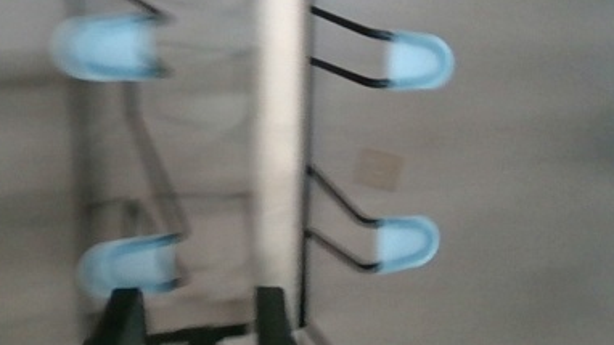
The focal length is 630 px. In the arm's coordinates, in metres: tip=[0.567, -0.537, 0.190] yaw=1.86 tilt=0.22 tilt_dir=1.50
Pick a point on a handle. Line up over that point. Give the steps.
Handle: pixel (278, 113)
Going straight down, the gripper lands at: (176, 242)
Offset right in the picture ~ 0.033 m
Offset up in the picture ~ 0.047 m
Picture right, in the arm's axes = (cos(yaw), sin(yaw)) = (cos(1.86), sin(1.86)) = (-0.285, 0.958)
Picture up, in the arm's axes = (-sin(yaw), cos(yaw)) = (-0.958, -0.285)
Move = offset right * picture right + offset up * picture up = 0.033 * (-0.285, 0.958) + 0.047 * (-0.958, -0.285) = (-0.054, 0.018) m
Target = tip + move = (0.567, -0.537) + (-0.054, 0.018) = (0.513, -0.519) m
Length of the move = sqrt((-0.054)**2 + 0.018**2) = 0.057 m
Lined up before moving (within 0.02 m)? 0.057 >= 0.02, so no
